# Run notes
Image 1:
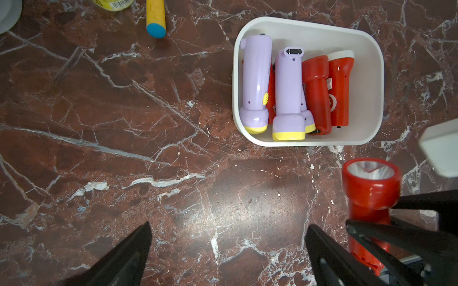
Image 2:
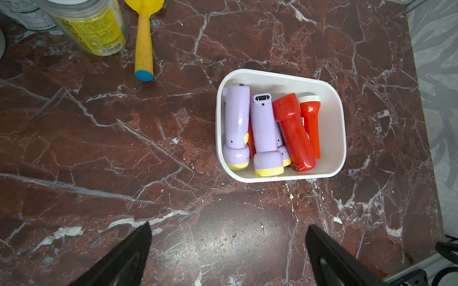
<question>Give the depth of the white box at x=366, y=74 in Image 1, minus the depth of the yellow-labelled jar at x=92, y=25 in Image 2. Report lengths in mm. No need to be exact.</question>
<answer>75 millimeters.</answer>
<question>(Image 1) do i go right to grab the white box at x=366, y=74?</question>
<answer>Yes.</answer>
